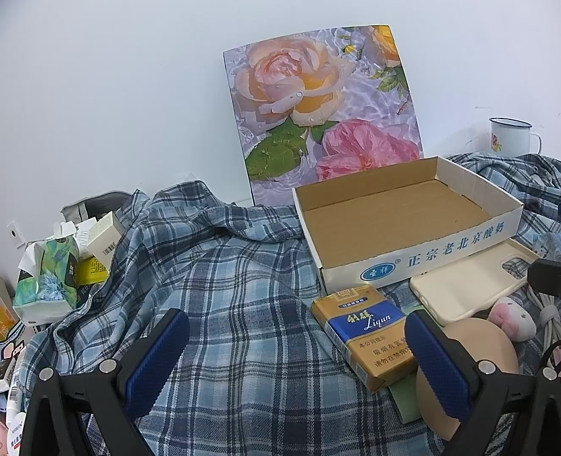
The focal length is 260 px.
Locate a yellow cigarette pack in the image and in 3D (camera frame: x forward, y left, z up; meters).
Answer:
(361,327), at (0.160, -0.054, -0.067)

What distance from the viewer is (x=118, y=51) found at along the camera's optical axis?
360 mm

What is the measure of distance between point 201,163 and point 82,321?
0.357 m

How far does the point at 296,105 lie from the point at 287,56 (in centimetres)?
9.2

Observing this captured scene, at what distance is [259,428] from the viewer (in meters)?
0.132

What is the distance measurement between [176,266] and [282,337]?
0.182m

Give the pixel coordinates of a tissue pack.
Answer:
(44, 280)

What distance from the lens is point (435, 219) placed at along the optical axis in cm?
27.8

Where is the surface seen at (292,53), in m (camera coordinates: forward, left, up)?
(0.361, -0.016, 0.291)

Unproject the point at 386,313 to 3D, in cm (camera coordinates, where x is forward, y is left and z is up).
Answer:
(17.0, -7.7, -6.2)

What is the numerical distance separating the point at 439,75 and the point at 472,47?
0.144 m

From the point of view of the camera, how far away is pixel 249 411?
0.145 m

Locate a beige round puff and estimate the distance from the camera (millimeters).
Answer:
(484, 344), 109 millimeters

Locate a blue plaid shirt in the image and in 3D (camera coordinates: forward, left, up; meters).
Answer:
(235, 289), at (0.260, 0.047, -0.063)

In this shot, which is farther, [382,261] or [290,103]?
[290,103]

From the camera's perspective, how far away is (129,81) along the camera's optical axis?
1.294 feet

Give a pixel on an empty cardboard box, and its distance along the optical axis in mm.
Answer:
(420, 266), 209 mm

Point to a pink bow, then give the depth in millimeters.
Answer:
[513,320], 119 millimeters

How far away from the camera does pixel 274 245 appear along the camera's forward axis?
328 mm

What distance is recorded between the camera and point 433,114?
45.0cm

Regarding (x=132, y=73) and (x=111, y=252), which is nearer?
(x=111, y=252)

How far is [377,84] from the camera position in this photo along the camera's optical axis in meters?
0.359

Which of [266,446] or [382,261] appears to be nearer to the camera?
[266,446]
